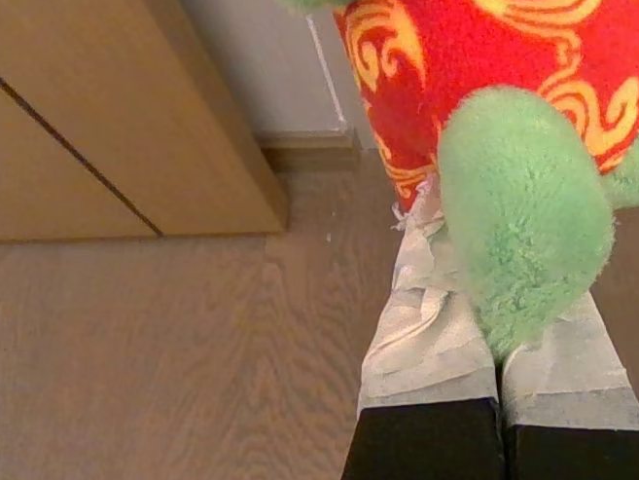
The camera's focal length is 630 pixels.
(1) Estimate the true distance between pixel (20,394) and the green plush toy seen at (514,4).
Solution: Approximately 82 centimetres.
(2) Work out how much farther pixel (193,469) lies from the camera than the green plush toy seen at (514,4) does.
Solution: Pixel (193,469) is farther by 61 centimetres.
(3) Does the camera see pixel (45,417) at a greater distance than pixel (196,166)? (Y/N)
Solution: Y
